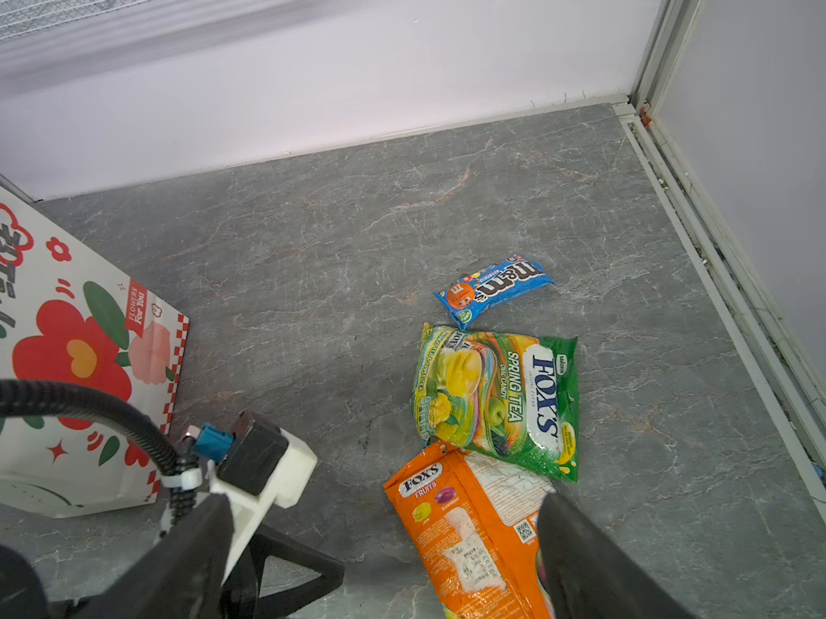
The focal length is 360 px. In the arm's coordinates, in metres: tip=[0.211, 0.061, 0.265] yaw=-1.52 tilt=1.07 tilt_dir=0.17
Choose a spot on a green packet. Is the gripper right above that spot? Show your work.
Green packet: pixel (493, 384)
Spot straight below the gripper: (441, 549)
Offset right in the picture: about 0.059 m
Offset up in the picture: about 0.117 m
Picture right, in the arm's axes = (cos(yaw), sin(yaw)) = (cos(-1.52), sin(-1.52)) = (0.051, -0.999)
Picture up, in the arm's axes = (-sin(yaw), cos(yaw)) = (0.999, 0.051)
Move = offset right * picture right + offset up * picture up = 0.059 * (0.051, -0.999) + 0.117 * (0.999, 0.051) = (0.120, -0.053) m
Target = tip + move = (0.211, 0.061) + (0.120, -0.053) = (0.331, 0.008) m
Length of the move = sqrt(0.120^2 + (-0.053)^2) = 0.131 m
Lined up (within 0.02 m)? 0.131 >= 0.02, so no
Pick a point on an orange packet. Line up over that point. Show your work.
Orange packet: pixel (465, 500)
Spot straight below the gripper: (441, 549)
Offset right in the picture: about 0.023 m
Offset up in the picture: about 0.032 m
Picture right, in the arm's axes = (cos(yaw), sin(yaw)) = (cos(-1.52), sin(-1.52)) = (0.051, -0.999)
Picture up, in the arm's axes = (-sin(yaw), cos(yaw)) = (0.999, 0.051)
Move = offset right * picture right + offset up * picture up = 0.023 * (0.051, -0.999) + 0.032 * (0.999, 0.051) = (0.033, -0.021) m
Target = tip + move = (0.211, 0.061) + (0.033, -0.021) = (0.244, 0.040) m
Length of the move = sqrt(0.033^2 + (-0.021)^2) = 0.039 m
Lined up to begin with (within 0.02 m)? 0.039 >= 0.02, so no
